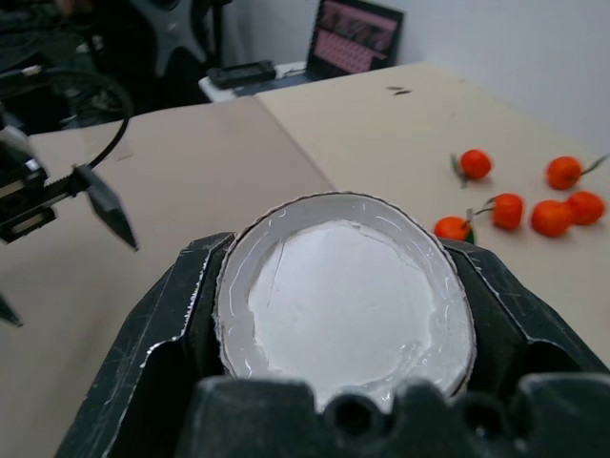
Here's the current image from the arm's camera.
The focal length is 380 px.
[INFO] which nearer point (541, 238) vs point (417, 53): point (541, 238)
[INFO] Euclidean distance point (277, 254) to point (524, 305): 4.6 cm
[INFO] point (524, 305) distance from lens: 6.4 cm
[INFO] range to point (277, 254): 7.9 cm
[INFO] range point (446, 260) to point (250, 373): 4.4 cm
